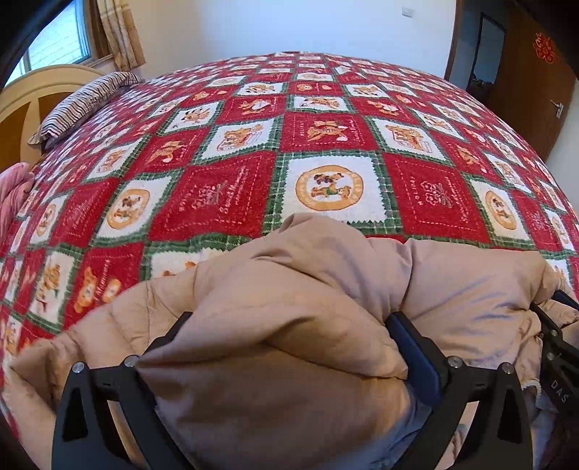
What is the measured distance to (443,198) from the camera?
153 mm

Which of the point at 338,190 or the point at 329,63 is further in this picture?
the point at 329,63

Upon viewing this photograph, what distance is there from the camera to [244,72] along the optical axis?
0.418 m

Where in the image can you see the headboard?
[21,108]

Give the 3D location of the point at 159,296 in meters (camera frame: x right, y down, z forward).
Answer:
(-0.073, 0.026, 0.105)

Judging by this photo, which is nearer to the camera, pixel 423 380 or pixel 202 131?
pixel 423 380

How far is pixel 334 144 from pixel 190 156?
149mm

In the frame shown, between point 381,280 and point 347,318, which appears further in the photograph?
point 381,280

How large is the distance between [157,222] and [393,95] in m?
0.432

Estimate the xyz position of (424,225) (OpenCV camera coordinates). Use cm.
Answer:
(9.5, -1.7, 13.8)

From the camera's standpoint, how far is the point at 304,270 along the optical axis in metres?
0.084

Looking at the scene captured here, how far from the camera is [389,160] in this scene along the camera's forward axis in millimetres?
176

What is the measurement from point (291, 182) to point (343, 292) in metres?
0.107

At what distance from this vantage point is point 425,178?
0.539 ft

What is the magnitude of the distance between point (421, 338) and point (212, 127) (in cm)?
29.2

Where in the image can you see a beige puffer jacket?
[289,289]

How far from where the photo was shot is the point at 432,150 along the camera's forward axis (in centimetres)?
19.3

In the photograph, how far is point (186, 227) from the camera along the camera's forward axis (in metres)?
0.152

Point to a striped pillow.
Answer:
(86, 101)

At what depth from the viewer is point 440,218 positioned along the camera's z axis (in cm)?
14.2

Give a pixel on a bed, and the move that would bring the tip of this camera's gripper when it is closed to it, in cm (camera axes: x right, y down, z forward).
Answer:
(325, 119), offset (4.0, -18.4, 9.4)
